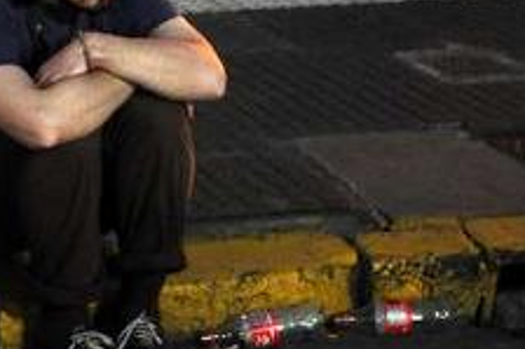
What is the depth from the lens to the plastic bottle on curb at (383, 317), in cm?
1041.7
